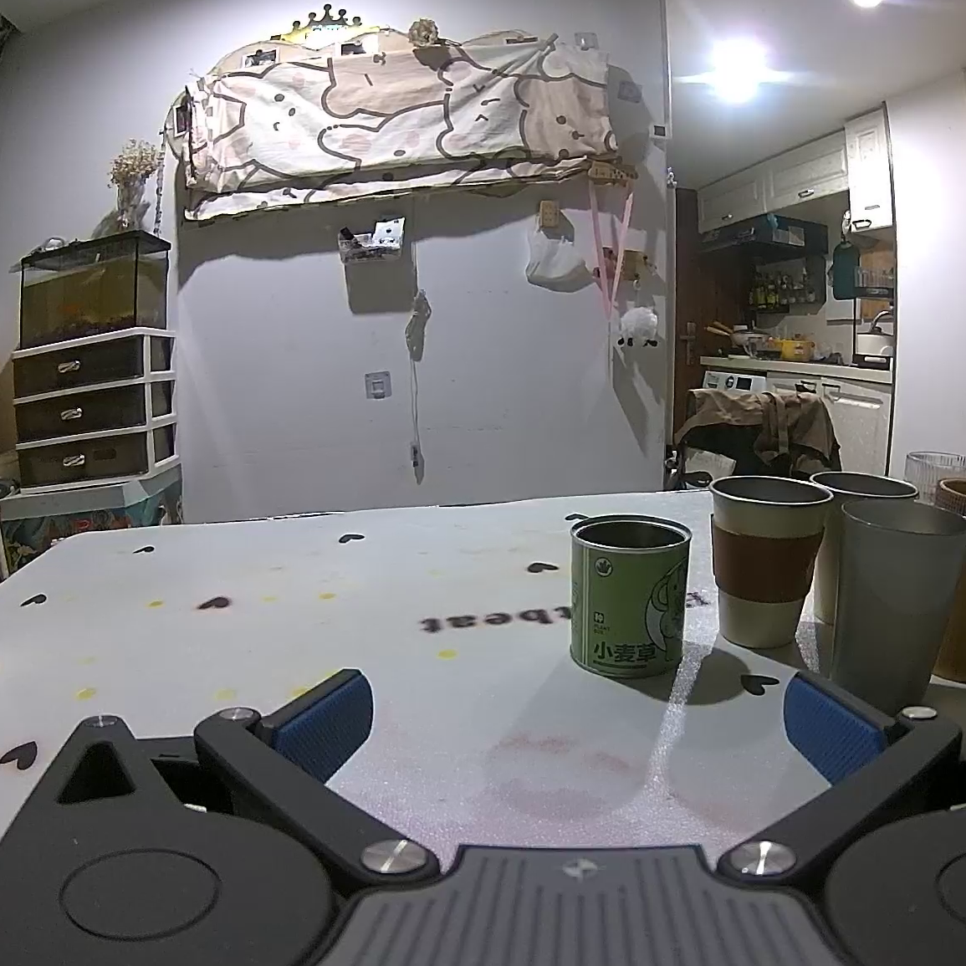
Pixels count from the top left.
Sweeping your eyes across the image from right to left, which do you reach first, the green can seen at (628,563) or the grey tumbler seen at (902,555)?
[A] the green can
[B] the grey tumbler
B
If the aim is to nudge the green can seen at (628,563) so it ends up further from the grey tumbler seen at (902,555), should the gripper contact the green can seen at (628,563) on its right or left side from the camera's perspective?
[A] right
[B] left
A
